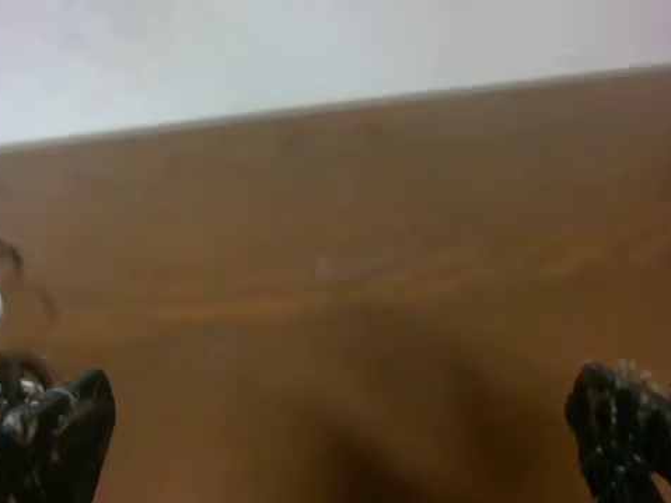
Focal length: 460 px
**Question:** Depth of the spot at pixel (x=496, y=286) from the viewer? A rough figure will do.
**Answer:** 0.32 m

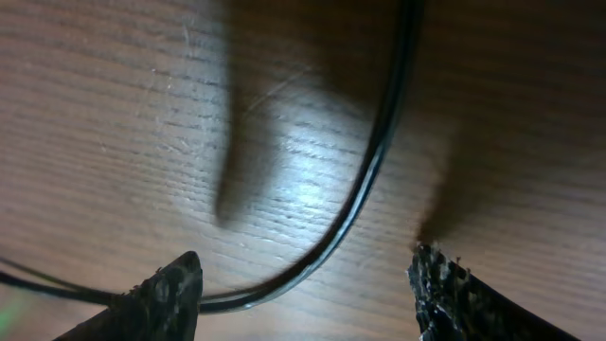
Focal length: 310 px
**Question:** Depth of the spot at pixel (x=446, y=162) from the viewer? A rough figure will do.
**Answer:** 0.08 m

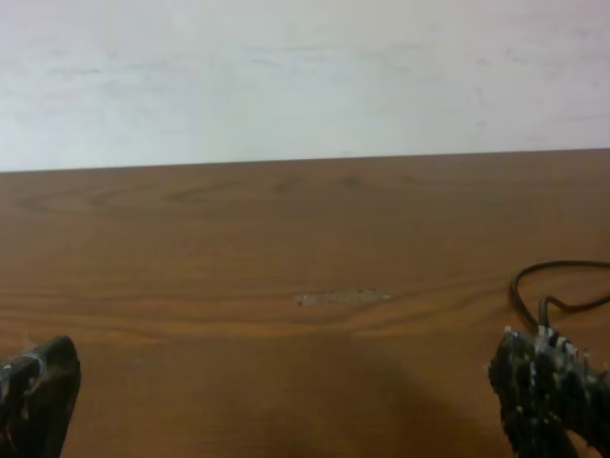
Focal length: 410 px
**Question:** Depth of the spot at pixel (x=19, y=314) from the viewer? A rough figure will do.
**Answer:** 0.34 m

